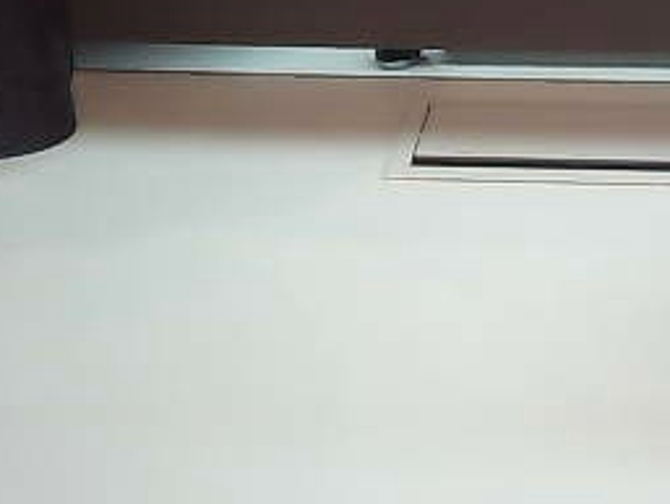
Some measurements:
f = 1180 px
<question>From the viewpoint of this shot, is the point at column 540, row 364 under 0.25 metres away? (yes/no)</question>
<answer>no</answer>
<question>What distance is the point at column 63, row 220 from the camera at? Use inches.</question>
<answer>I'd say 22.0 inches.</answer>
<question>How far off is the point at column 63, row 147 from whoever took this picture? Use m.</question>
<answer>It's about 0.640 metres away.</answer>
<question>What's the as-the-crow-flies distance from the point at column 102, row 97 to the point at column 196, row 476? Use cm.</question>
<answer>36.7 centimetres</answer>
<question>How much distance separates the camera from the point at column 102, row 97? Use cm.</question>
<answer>Roughly 70.3 centimetres.</answer>
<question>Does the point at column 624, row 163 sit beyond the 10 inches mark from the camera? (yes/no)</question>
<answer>yes</answer>
